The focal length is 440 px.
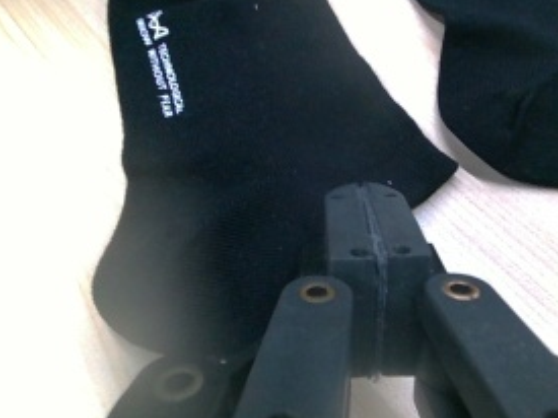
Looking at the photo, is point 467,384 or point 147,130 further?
point 147,130

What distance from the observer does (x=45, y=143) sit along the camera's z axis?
0.511 ft

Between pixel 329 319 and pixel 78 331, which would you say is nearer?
pixel 329 319

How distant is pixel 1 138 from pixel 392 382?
0.149 m

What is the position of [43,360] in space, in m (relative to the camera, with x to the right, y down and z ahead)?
(-0.061, 0.039, 0.122)

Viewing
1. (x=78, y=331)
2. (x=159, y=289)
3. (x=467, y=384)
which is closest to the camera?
(x=467, y=384)

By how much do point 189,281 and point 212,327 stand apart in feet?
0.037

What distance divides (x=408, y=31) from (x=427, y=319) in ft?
0.412

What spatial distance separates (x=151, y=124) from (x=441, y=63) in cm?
9.7

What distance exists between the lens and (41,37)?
18.1 cm

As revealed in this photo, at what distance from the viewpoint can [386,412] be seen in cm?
10.3

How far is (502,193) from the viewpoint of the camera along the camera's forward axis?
4.84 inches

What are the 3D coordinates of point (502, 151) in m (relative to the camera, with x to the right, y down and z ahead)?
(0.068, -0.018, 0.127)

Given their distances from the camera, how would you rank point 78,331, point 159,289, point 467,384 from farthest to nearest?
1. point 78,331
2. point 159,289
3. point 467,384

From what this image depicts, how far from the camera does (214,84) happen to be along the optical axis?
5.38 inches

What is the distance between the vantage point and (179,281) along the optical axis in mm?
99

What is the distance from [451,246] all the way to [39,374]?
0.113 metres

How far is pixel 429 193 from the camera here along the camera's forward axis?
0.405 feet

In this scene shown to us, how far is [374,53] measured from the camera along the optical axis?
155 millimetres

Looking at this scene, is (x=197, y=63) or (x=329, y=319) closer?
(x=329, y=319)

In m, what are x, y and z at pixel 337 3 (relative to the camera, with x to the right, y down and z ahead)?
(0.023, -0.081, 0.169)

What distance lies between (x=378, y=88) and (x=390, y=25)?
0.130 feet

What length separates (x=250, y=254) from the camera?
0.099 meters
